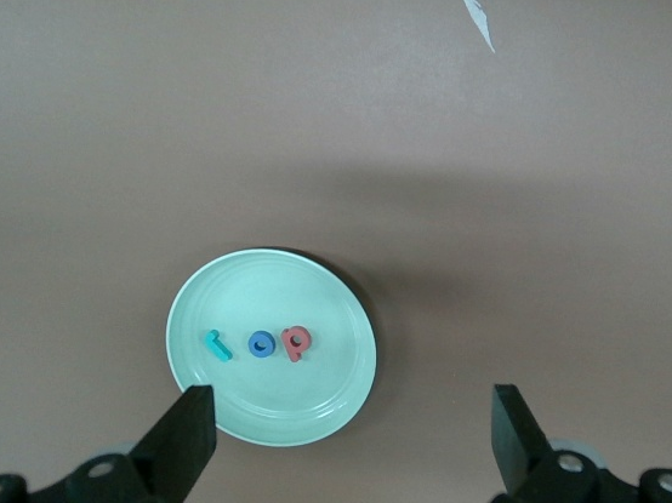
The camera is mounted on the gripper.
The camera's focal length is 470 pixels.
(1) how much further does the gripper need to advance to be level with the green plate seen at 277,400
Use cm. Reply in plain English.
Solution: The gripper's remaining advance to be level with the green plate seen at 277,400 is 28.8cm.
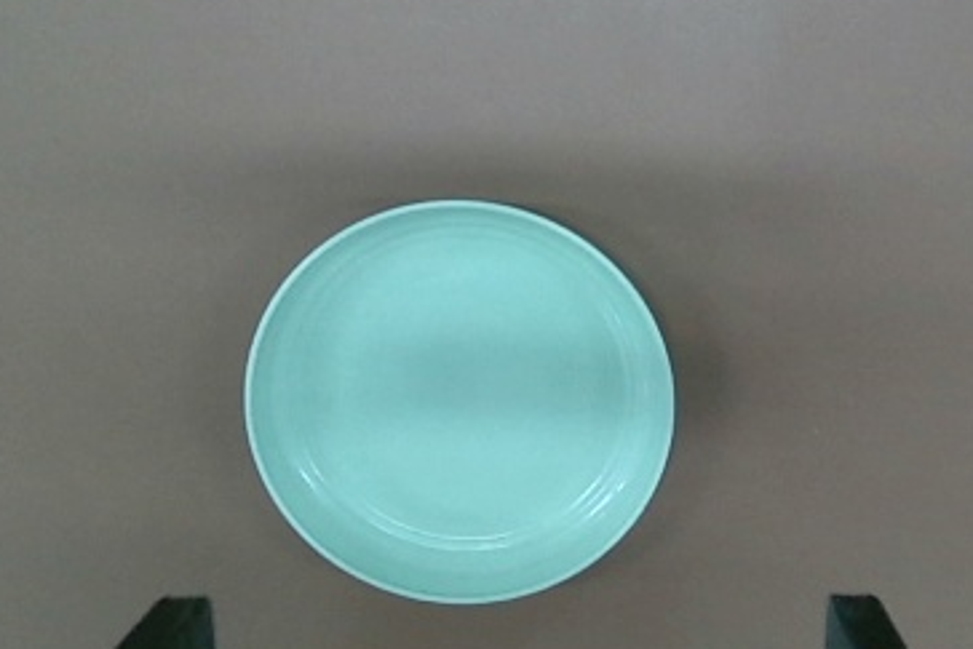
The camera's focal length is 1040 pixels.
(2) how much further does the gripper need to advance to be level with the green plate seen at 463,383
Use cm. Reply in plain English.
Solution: The gripper's remaining advance to be level with the green plate seen at 463,383 is 33.2cm.
